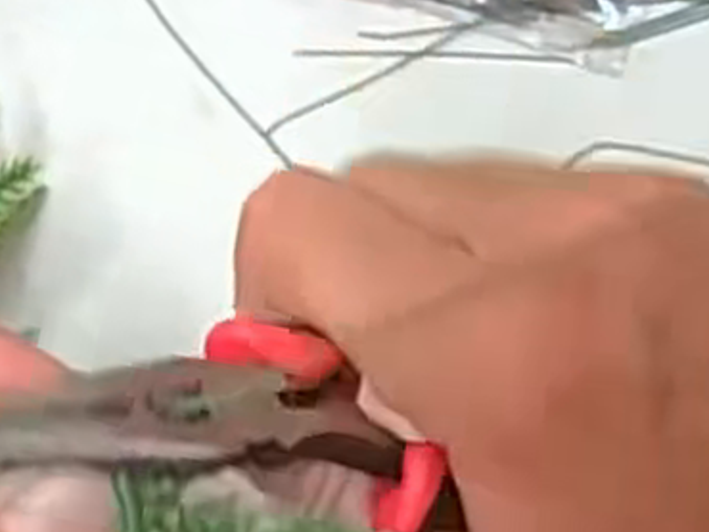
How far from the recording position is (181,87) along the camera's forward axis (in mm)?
389

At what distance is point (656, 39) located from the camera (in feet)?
1.267

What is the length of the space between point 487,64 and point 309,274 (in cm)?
18.4

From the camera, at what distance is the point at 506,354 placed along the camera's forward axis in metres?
0.199

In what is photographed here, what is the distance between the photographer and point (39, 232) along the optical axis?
37.2cm

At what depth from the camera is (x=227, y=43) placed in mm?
395

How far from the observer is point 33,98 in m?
0.390

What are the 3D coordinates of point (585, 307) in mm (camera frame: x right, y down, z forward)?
(32, 6, 202)

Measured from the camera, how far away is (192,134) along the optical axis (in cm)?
38.2

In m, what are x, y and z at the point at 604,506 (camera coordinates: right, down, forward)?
(0.034, 0.032, 0.201)

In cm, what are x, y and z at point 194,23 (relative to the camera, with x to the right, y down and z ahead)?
(-4.4, -6.7, 39.7)

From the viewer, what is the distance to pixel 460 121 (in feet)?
1.222

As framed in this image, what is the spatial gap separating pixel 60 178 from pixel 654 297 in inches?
8.27

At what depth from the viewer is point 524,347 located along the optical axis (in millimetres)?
199
